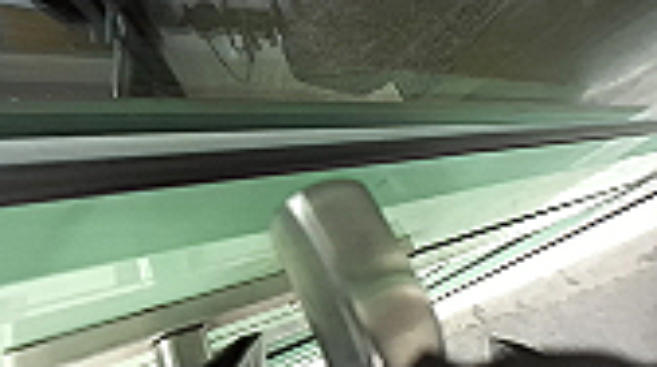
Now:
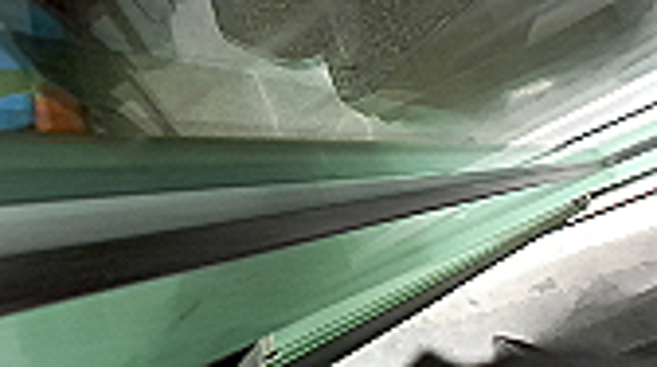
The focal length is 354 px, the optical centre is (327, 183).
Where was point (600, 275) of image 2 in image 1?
out of view
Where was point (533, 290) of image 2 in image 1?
[640, 257]
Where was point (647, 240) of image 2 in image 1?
out of view
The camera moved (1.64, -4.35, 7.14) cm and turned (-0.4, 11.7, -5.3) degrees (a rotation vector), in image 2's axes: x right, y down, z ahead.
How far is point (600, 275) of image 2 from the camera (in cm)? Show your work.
Same point in image 1: out of view, so can't triangulate
Estimated depth ≈ 77.5 cm
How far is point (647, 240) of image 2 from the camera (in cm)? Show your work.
Same point in image 1: out of view, so can't triangulate
Estimated depth ≈ 73.5 cm
